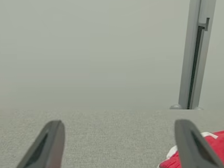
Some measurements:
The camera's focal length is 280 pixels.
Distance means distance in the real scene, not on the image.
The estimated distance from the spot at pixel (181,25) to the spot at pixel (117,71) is 226 mm.
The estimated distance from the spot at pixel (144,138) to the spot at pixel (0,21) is 593 mm.
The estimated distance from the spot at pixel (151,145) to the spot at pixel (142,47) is 471 mm.
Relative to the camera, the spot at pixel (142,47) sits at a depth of 818 mm.
